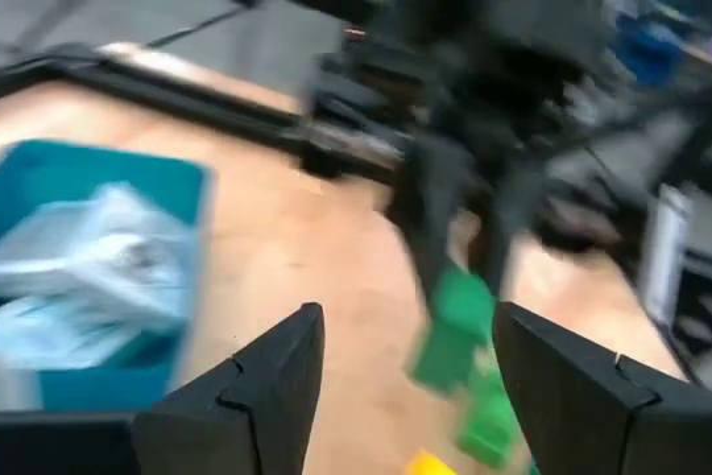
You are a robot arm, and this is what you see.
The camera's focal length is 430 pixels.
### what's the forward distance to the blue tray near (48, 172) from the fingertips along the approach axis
7.7in.

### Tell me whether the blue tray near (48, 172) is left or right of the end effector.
Left.

